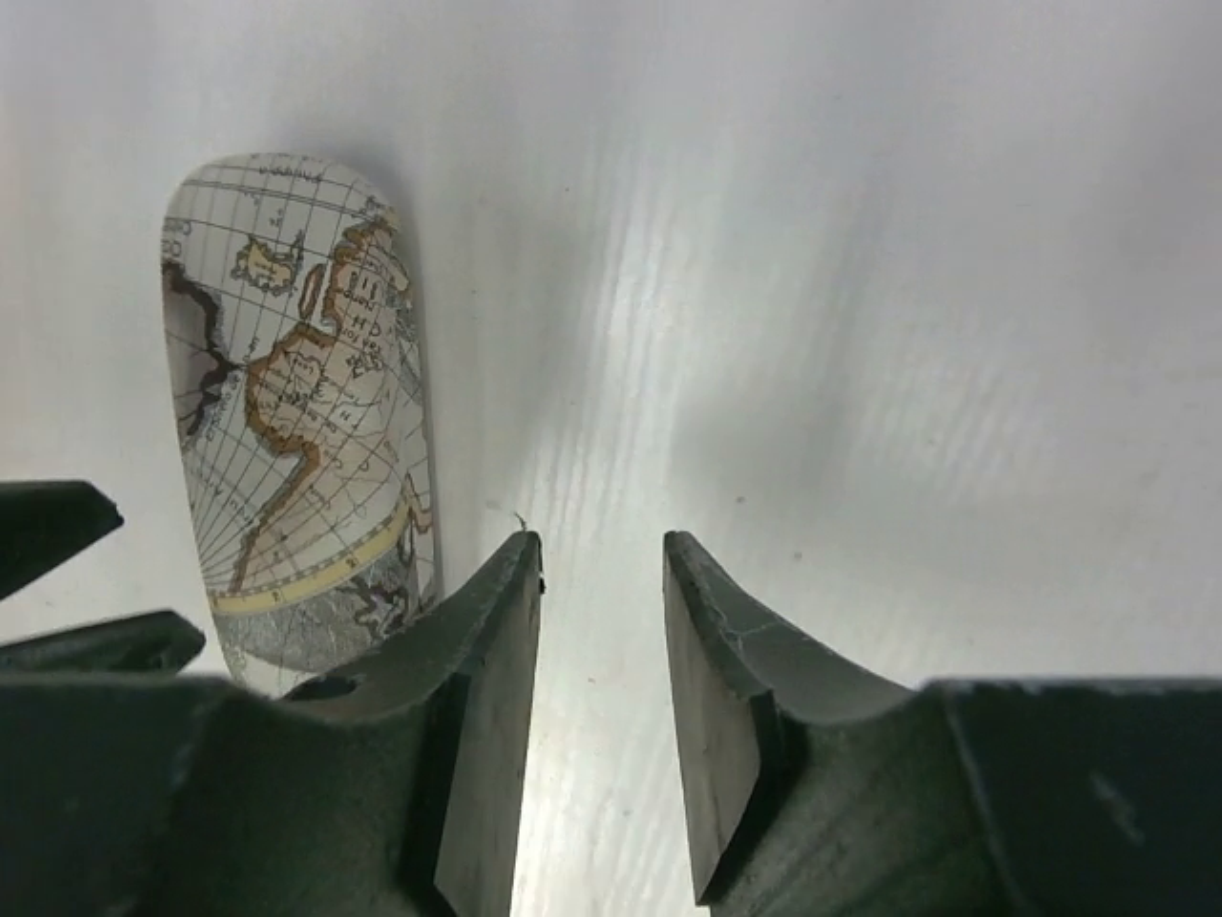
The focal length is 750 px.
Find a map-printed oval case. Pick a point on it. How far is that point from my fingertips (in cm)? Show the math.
Where the fingertips would meet: at (602, 545), depth ≈ 14.9 cm
Map-printed oval case: at (287, 287), depth ≈ 17.2 cm
Forward = object depth - fingertip depth = 17.2 - 14.9 = 2.3 cm
Right of the fingertips ≈ -7.3 cm
Down from the fingertips ≈ -5.7 cm
Distance = √(forward² + right² + down²) = √(2.3² + (-7.3)² + (-5.7)²) = 9.5 cm
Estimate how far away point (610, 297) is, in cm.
18.6
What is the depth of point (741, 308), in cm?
17.8
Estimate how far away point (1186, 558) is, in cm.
16.4
